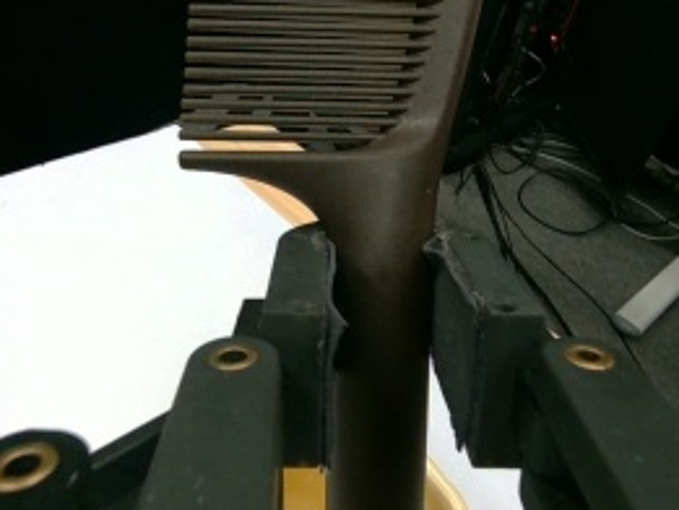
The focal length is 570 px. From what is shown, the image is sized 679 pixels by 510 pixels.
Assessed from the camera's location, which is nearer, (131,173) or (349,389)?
(349,389)

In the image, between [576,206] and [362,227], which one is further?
[576,206]

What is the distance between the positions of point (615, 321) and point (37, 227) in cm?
125.8

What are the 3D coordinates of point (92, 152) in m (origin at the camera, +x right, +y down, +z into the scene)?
(-0.204, -0.085, 0.460)

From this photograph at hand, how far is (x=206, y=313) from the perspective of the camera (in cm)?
35.7

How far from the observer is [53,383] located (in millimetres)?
307

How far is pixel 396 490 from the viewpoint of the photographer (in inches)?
3.99

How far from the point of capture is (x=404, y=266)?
0.312 feet

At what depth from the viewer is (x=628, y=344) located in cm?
127.3

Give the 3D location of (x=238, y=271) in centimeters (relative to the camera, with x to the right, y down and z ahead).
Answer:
(-6.9, 1.1, 38.7)

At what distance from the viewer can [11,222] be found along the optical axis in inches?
15.34

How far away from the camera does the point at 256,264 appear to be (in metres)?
0.395

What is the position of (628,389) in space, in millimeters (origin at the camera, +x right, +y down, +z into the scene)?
(32, 15, 64)

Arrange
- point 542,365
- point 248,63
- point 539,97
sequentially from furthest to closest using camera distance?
point 539,97 → point 248,63 → point 542,365

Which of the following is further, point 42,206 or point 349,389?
point 42,206

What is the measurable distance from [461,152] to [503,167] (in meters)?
0.174

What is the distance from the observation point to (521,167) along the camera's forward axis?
176.9cm

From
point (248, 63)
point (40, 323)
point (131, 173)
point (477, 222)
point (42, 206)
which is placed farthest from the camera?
point (477, 222)

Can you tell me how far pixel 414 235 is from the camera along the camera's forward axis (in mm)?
95

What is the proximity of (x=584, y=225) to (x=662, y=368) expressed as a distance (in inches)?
19.03

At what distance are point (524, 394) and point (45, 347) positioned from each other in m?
0.316

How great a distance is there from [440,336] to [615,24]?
1.720m

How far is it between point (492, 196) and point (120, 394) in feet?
4.759
